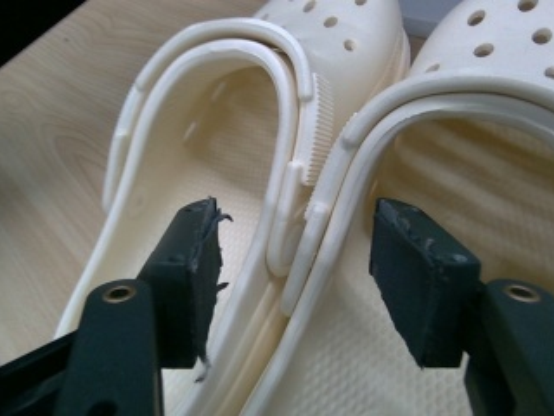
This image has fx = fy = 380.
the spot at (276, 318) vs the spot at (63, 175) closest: spot at (276, 318)
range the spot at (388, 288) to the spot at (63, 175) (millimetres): 263
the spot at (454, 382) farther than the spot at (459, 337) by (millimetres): 65
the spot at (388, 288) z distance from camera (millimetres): 92
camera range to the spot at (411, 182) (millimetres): 197
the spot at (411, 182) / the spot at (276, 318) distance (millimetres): 108
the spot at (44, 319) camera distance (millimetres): 212
